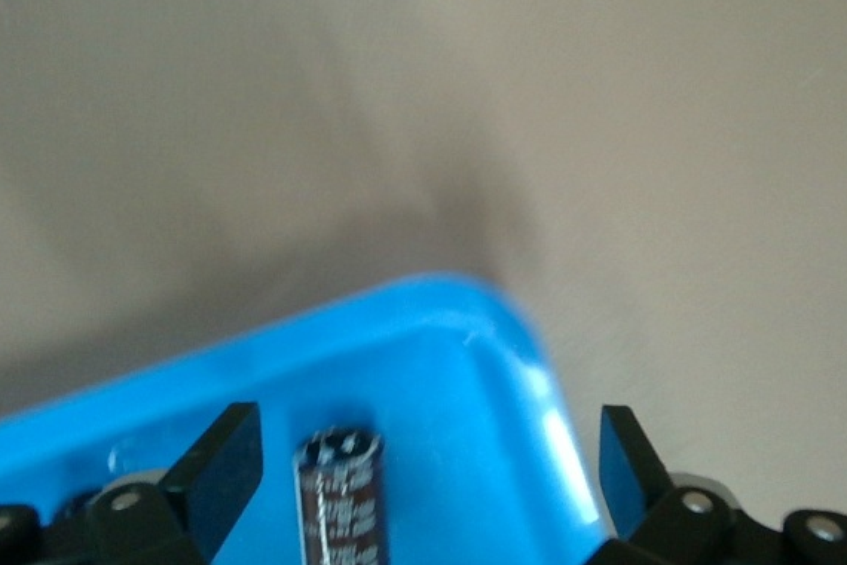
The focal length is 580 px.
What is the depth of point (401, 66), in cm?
19.3
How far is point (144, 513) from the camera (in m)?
0.100
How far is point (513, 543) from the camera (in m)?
0.213
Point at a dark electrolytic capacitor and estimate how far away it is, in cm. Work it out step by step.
Pixel: (339, 498)
Opposite edges: (299, 500), (382, 497)
Size in the image = √((382 - 299)² + (500 - 497)²) = 83 px
True size ≈ 2.7 cm
Depth = focal length · true size / size in the image = 580 · 2.7 / 83 = 18.9 cm
